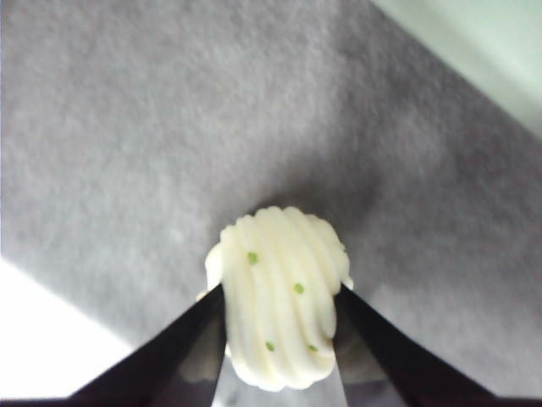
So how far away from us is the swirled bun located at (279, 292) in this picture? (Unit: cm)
10.5 centimeters
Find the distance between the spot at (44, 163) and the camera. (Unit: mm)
137 millimeters
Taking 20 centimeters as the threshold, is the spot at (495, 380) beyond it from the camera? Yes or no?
no
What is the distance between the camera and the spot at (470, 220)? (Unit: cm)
12.6 centimeters
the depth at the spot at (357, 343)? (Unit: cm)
9.0 centimeters
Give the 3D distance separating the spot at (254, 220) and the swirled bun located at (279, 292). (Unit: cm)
2.6 centimeters
